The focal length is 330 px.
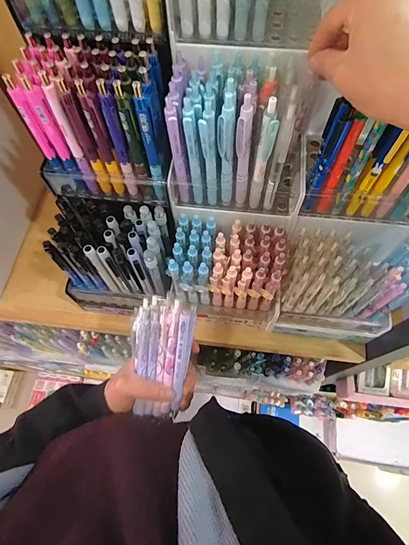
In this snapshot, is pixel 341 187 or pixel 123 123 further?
pixel 341 187

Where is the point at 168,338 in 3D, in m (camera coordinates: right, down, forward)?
(-0.036, 0.067, 0.336)

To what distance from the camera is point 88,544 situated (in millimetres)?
224

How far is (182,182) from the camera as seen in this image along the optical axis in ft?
1.178

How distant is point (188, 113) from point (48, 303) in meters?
0.382

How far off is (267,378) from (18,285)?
46.0 centimetres

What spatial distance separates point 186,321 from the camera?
0.316m

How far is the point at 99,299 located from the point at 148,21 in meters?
0.335

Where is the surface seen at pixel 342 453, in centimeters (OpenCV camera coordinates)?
(45.2, 59.5, 109.3)

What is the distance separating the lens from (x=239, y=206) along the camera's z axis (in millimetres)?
381

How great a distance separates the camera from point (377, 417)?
3.039ft

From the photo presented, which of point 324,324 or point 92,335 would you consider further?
point 92,335

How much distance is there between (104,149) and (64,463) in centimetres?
28.9

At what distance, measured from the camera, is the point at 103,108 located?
288mm

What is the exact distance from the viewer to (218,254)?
36.8 centimetres

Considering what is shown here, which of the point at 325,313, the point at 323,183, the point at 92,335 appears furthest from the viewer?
the point at 92,335

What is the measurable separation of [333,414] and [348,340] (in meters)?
0.583

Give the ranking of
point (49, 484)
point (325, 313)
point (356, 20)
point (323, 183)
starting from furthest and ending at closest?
point (325, 313)
point (323, 183)
point (49, 484)
point (356, 20)

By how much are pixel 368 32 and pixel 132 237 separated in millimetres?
257

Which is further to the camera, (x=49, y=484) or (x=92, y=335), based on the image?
(x=92, y=335)

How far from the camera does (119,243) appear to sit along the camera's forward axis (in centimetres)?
36.5

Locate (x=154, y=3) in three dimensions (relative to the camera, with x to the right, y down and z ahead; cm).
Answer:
(-4.3, -22.9, 28.3)

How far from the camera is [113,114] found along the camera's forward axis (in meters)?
0.294
